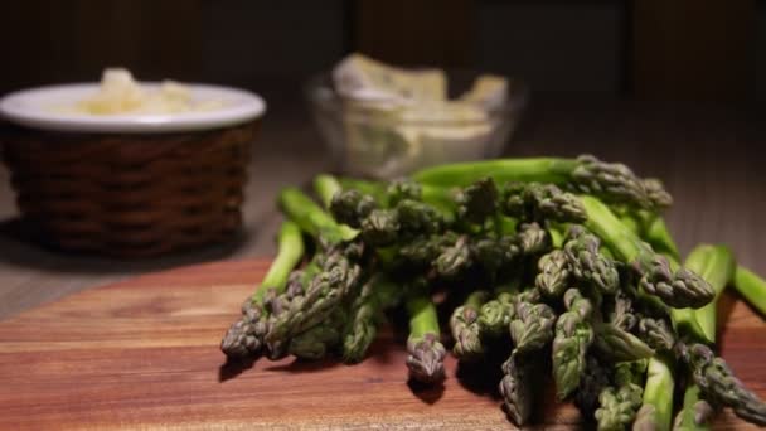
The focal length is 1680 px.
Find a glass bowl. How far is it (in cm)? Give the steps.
Pixel: (408, 129)
Edges: (320, 131), (517, 124)
Size in pixels = sqrt((517 - 320)^2 + (131 - 124)^2) = 197 px
Real size: about 11.3 cm
Distance from the camera = focal length * real size / size in pixels = 1680 * 11.3 / 197 = 96.4 cm
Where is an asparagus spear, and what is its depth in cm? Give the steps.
Pixel: (556, 174)
Edges: (417, 172), (669, 197)
Size in pixels = sqrt((669 - 417)^2 + (197 - 172)^2) = 253 px
Real size: about 11.7 cm
Distance from the camera = focal length * real size / size in pixels = 1680 * 11.7 / 253 = 77.7 cm
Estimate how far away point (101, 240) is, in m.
0.85
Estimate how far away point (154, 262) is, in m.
0.85
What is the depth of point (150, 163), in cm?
83.5
